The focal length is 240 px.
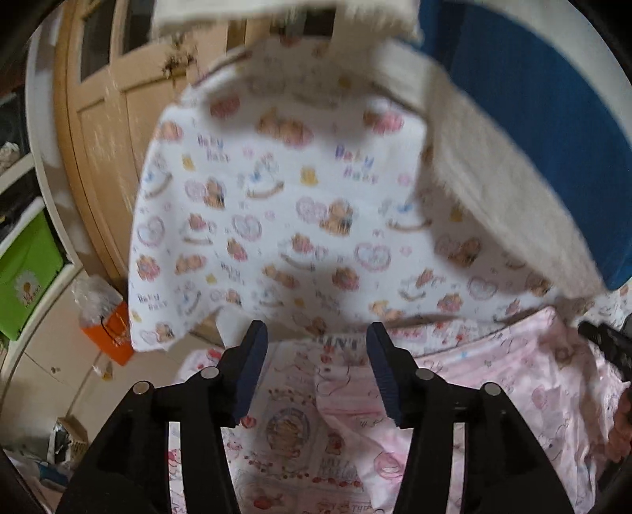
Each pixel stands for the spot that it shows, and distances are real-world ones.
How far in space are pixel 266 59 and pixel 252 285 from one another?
0.28 meters

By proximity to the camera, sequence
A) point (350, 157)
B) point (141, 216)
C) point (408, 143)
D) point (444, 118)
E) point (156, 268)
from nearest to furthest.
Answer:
1. point (444, 118)
2. point (408, 143)
3. point (350, 157)
4. point (141, 216)
5. point (156, 268)

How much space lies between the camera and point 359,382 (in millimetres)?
164

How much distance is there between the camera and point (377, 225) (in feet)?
0.66

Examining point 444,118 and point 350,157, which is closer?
point 444,118

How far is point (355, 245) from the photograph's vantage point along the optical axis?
222 mm

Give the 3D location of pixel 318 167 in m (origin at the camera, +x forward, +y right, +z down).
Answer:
(0.183, 0.003, -0.077)

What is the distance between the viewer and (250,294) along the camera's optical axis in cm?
32.1

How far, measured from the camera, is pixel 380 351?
0.312ft

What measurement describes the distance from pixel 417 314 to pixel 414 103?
0.21 metres

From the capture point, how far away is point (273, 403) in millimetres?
142

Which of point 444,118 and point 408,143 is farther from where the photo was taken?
point 408,143

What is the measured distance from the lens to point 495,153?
89 millimetres

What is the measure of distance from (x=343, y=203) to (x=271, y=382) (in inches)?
5.93

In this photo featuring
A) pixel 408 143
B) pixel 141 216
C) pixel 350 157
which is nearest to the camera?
pixel 408 143

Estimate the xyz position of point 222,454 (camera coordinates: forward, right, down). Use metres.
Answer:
(0.047, -0.025, 0.051)

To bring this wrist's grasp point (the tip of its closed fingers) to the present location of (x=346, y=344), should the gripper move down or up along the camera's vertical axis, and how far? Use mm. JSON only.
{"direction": "down", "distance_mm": 32}

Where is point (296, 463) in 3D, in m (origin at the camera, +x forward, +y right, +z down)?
(0.112, -0.011, 0.123)

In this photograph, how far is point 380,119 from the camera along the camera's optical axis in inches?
5.84

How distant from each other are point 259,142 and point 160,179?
11.8cm

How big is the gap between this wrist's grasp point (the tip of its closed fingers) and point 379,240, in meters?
0.11

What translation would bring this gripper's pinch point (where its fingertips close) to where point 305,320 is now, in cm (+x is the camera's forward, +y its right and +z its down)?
(19.0, -1.1, 4.1)

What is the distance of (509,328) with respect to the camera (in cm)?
19.1

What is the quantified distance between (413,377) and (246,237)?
0.22m

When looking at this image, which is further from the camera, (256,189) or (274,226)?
(274,226)

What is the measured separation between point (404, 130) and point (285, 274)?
0.19m

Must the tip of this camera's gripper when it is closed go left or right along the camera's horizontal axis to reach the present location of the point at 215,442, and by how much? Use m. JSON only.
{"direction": "left", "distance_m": 0.026}
